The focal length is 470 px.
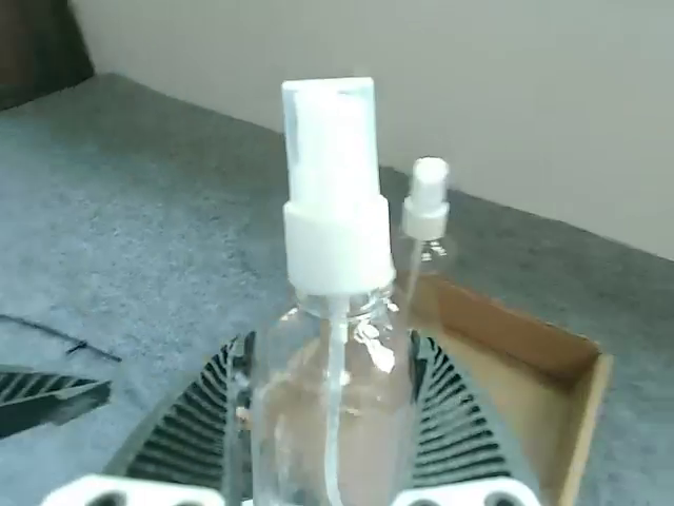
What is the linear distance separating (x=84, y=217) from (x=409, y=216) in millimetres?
322

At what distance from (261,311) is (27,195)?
27.5 cm

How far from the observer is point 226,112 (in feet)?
1.859

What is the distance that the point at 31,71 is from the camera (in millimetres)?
582

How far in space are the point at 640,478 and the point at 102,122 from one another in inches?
23.60

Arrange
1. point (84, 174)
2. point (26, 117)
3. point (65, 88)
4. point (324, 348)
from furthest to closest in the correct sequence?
point (65, 88) → point (26, 117) → point (84, 174) → point (324, 348)

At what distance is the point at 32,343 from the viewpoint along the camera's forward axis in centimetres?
32.6

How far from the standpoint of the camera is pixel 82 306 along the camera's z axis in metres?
0.350

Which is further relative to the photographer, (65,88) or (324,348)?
(65,88)

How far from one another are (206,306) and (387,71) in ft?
0.846

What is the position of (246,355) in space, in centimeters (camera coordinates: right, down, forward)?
(-2.4, 2.4, 11.0)

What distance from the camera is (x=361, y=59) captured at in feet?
1.426

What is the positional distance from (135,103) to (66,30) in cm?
13.2

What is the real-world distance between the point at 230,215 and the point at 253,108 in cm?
17.1

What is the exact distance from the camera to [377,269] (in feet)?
0.309

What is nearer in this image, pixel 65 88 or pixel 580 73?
pixel 580 73

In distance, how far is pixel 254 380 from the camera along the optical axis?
0.347 ft

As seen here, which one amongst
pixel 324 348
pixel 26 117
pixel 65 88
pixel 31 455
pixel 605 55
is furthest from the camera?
pixel 65 88

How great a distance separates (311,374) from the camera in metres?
0.103

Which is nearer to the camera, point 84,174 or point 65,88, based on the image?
point 84,174

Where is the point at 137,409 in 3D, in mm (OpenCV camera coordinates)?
(-130, 95, 292)

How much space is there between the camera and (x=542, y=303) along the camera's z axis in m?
0.358

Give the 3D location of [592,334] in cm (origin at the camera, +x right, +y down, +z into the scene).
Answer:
(17.2, 5.7, 33.7)
